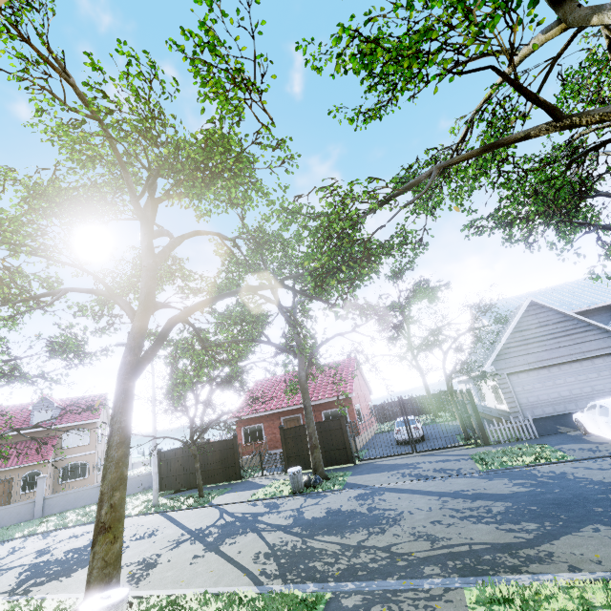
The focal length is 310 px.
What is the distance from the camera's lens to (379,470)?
14.2 meters

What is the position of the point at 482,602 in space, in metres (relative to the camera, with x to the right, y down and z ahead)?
(2.68, 4.50, 4.62)

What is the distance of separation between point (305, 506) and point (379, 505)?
2940 millimetres

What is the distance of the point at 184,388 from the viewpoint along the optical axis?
11.1 metres

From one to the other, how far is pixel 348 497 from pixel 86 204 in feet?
48.6

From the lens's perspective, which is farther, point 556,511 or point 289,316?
point 289,316

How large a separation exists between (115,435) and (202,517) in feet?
26.0

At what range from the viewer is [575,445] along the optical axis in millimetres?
11859

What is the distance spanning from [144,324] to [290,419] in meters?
18.2

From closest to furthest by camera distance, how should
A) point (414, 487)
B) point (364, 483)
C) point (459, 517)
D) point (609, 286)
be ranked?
point (459, 517), point (414, 487), point (364, 483), point (609, 286)

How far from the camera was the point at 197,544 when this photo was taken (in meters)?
9.53

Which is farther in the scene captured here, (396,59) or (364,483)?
(364,483)

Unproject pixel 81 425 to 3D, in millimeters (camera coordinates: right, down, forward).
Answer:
(-22465, 12023, 30656)

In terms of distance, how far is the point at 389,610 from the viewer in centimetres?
482

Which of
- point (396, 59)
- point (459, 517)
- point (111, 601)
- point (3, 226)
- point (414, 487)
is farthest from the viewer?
point (414, 487)

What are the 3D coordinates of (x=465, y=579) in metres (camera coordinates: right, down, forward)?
(2.77, 4.76, 5.30)

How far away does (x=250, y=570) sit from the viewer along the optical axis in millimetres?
7160

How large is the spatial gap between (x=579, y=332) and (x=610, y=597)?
15904 millimetres

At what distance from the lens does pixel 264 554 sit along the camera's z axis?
7.88m

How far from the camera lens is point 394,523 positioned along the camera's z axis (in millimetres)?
8148

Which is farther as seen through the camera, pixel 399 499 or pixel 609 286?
pixel 609 286

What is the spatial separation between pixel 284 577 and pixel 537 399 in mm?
15868

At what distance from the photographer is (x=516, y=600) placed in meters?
4.41
